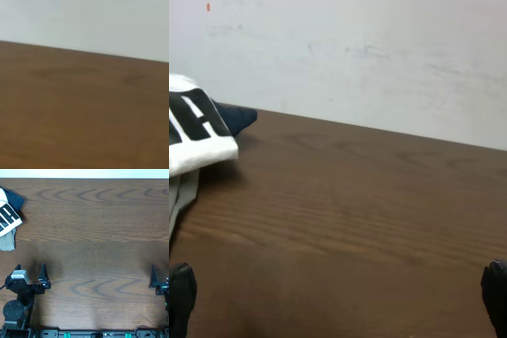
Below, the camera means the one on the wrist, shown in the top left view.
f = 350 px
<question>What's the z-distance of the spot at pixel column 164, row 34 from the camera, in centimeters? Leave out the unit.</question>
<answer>57.1</answer>
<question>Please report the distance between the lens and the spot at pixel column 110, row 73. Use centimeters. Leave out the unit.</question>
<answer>55.0</answer>
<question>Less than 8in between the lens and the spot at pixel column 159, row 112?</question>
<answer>No.</answer>
